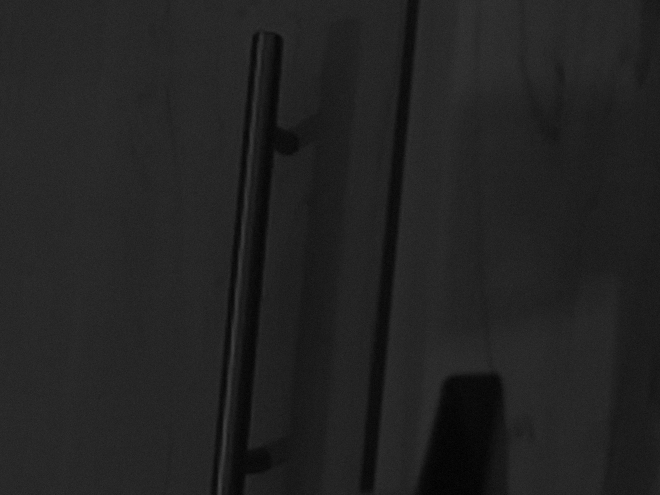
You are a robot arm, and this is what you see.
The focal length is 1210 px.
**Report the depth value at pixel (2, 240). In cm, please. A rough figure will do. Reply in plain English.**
From the viewpoint of this photo, pixel (2, 240) is 55cm away.

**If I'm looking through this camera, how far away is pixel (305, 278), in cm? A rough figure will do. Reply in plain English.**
The depth of pixel (305, 278) is 50cm.

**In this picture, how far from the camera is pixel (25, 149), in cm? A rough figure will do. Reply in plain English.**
The distance between the lens and pixel (25, 149) is 55cm.

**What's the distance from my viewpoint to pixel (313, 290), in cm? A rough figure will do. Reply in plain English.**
Pixel (313, 290) appears at a camera distance of 50cm.

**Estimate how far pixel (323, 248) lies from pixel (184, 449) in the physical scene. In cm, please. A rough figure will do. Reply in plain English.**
The distance from pixel (184, 449) to pixel (323, 248) is 10cm.

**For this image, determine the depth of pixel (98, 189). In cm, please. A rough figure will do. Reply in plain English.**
The camera's distance to pixel (98, 189) comes out to 54cm.

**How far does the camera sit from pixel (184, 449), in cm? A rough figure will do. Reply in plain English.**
From the viewpoint of this photo, pixel (184, 449) is 51cm away.

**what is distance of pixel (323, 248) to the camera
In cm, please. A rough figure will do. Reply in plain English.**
From where the picture was taken, pixel (323, 248) is about 50cm away.

